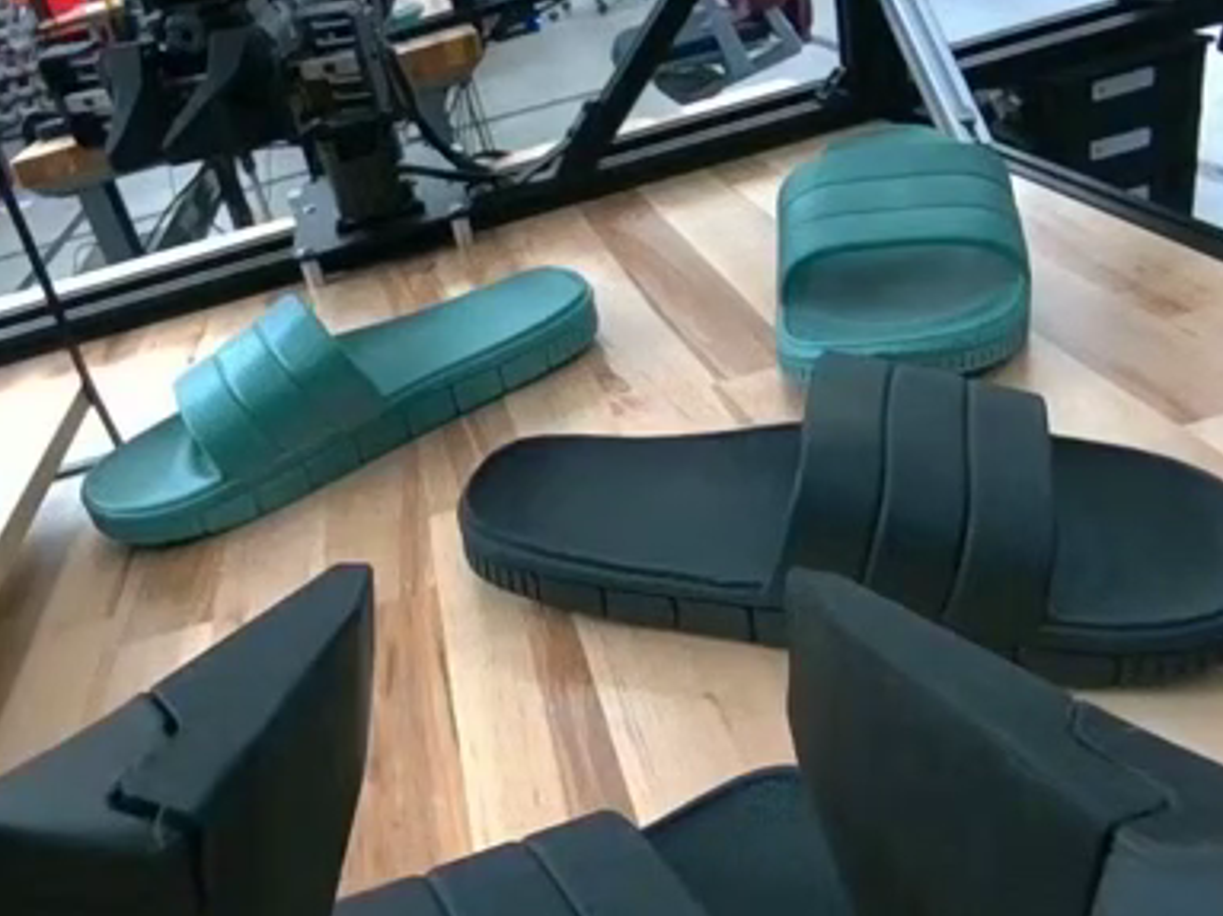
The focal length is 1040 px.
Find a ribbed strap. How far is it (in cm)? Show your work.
Pixel: (279, 394)
Edges: (206, 448), (339, 349)
Span in pixels = √((339 − 206)² + (448 − 349)²) = 166 px
Actual span ≈ 7.2 cm
Distance from the camera = focal length × actual span / span in pixels = 1040 × 7.2 / 166 = 45.1 cm
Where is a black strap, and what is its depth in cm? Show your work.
Pixel: (924, 505)
Edges: (795, 477), (1052, 525)
Span in pixels = √((1052 − 795)² + (525 − 477)²) = 261 px
Actual span ≈ 6.8 cm
Distance from the camera = focal length × actual span / span in pixels = 1040 × 6.8 / 261 = 27.1 cm
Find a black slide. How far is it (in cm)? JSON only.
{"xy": [1074, 547], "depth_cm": 29.4}
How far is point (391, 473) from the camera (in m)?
0.46
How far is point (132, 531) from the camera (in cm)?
44.5
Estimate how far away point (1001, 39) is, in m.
0.75
